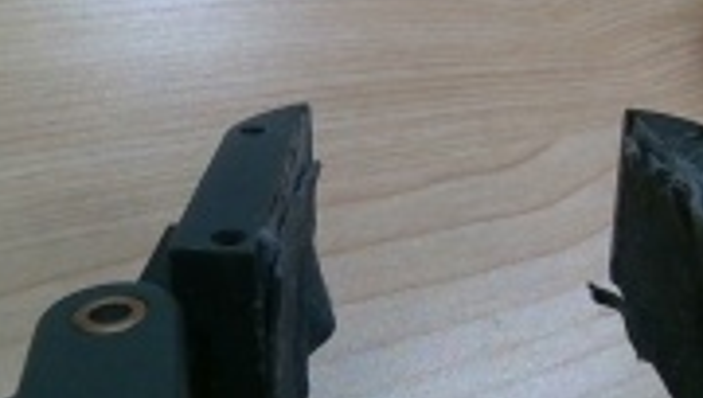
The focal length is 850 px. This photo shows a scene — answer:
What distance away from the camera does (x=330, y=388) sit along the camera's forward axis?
123 mm

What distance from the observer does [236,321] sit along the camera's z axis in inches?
2.90

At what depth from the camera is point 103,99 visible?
147mm

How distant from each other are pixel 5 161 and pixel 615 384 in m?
0.102

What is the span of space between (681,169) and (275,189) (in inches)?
1.59

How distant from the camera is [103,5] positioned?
0.161 m

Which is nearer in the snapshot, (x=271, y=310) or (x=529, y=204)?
(x=271, y=310)

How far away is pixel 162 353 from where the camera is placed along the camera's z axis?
0.220 ft

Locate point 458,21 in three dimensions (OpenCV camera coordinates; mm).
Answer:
(23, -38, 179)

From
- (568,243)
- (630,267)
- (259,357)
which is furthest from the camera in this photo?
(568,243)

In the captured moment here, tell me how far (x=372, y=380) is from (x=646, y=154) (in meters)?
0.055

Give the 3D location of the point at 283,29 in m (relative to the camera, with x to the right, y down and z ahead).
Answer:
(-0.013, -0.034, 0.167)

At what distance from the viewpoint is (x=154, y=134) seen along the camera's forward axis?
0.145m

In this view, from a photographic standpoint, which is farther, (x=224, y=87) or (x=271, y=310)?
(x=224, y=87)

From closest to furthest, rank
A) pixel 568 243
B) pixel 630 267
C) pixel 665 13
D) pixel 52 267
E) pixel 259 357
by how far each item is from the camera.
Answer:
pixel 259 357
pixel 630 267
pixel 52 267
pixel 568 243
pixel 665 13

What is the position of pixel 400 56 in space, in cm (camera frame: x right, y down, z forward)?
(1.0, -2.9, 16.8)

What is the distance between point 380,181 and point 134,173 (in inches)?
1.62

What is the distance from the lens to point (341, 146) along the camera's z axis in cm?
15.1

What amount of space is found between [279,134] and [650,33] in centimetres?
12.9

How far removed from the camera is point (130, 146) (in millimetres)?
143

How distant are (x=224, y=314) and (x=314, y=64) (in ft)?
0.313

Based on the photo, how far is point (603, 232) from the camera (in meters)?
0.150

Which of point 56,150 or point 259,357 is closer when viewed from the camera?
point 259,357
